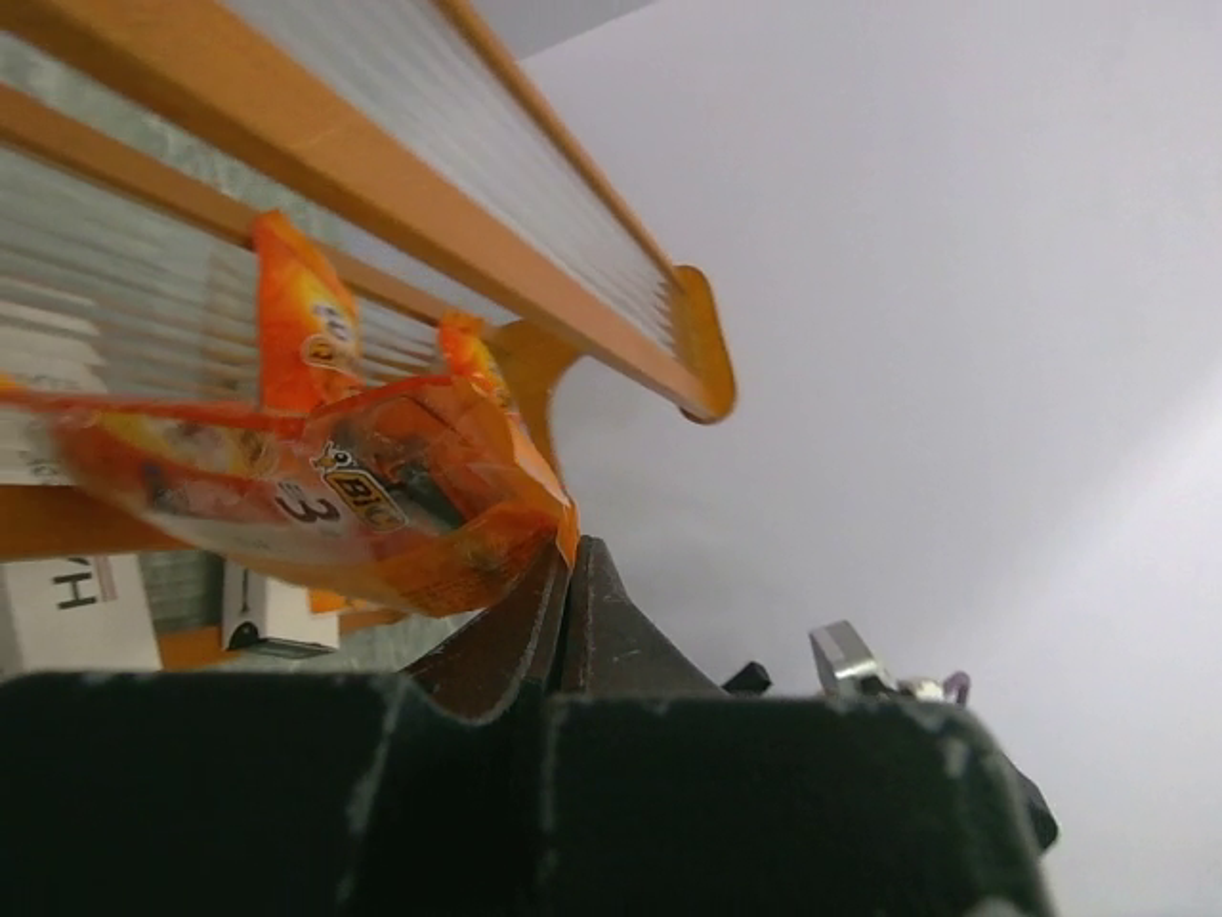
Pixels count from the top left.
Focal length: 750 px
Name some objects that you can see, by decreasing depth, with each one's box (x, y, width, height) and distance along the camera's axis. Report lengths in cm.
- white box: [223, 562, 117, 97], 39.9 cm
- white box: [0, 554, 160, 124], 29.8 cm

